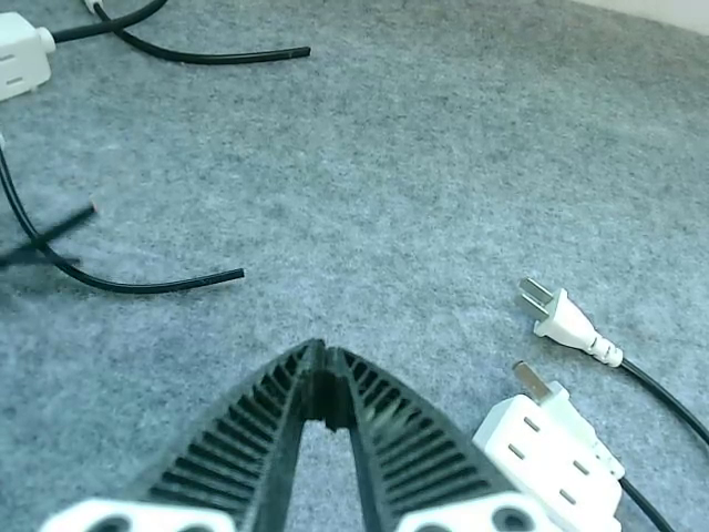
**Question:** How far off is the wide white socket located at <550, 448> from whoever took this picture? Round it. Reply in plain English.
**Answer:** The camera is separated from the wide white socket located at <550, 448> by 7 in.

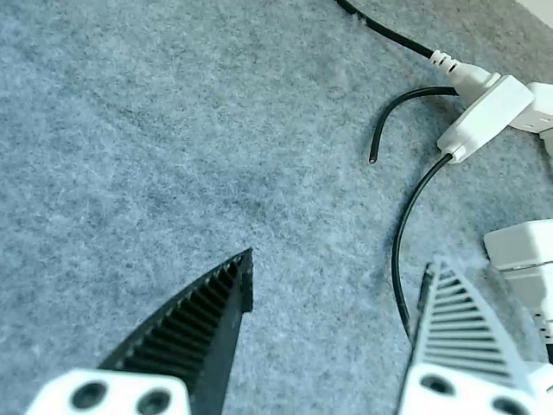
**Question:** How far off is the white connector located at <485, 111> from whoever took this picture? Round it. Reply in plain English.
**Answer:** The camera is separated from the white connector located at <485, 111> by 8 in.

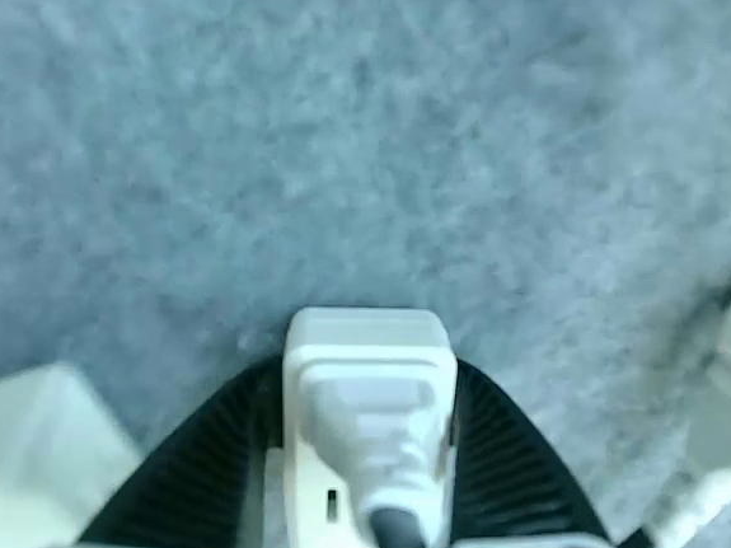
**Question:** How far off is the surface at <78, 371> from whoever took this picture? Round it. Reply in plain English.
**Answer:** The camera is separated from the surface at <78, 371> by 5 in.

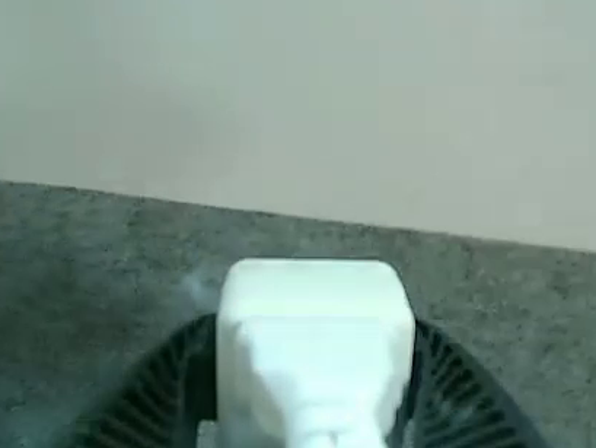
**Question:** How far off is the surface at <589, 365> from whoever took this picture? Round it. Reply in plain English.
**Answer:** The camera is separated from the surface at <589, 365> by 12 in.

